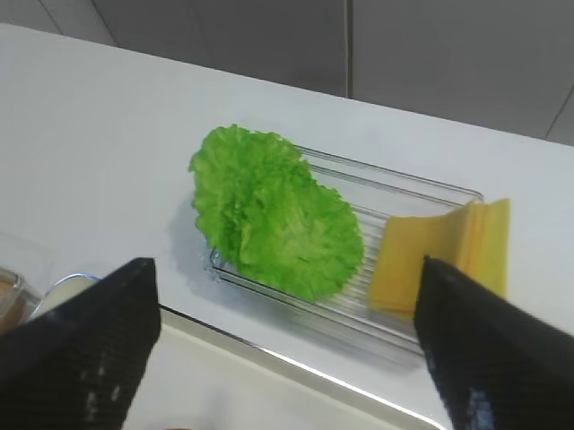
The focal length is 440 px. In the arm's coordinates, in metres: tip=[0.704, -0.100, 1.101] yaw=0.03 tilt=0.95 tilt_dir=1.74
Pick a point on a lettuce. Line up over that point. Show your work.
Lettuce: at (285, 228)
Where the gripper would land: (347, 410)
Offset right in the picture ≈ -0.041 m
Offset up in the picture ≈ 0.137 m
Picture right, in the arm's axes = (cos(yaw), sin(yaw)) = (cos(0.03), sin(0.03)) = (1.000, 0.030)
Picture up, in the arm's axes = (-sin(yaw), cos(yaw)) = (-0.030, 1.000)
Move = offset right × picture right + offset up × picture up = -0.041 × (1.000, 0.030) + 0.137 × (-0.030, 1.000) = (-0.045, 0.136) m
Target = tip + move = (0.704, -0.100) + (-0.045, 0.136) = (0.659, 0.036) m
Length of the move = √((-0.045)² + 0.136²) = 0.143 m
Lined up before moving (within 0.02 m)? 0.143 ≥ 0.02, so no
